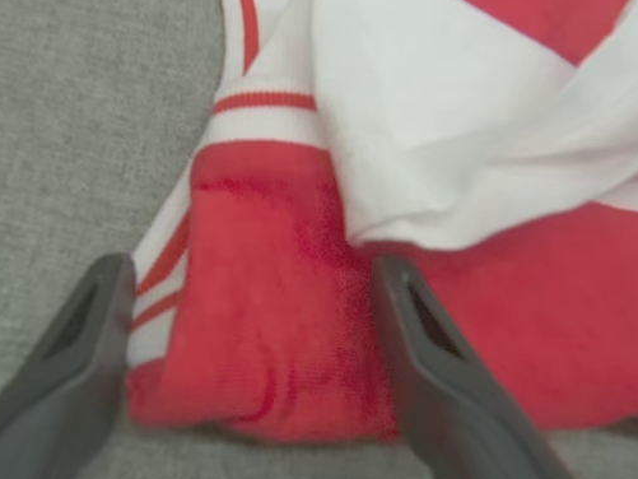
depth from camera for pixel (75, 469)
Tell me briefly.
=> Measured from the camera, pixel (75, 469) is 0.075 meters away.
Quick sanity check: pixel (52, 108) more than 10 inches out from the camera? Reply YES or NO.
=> NO
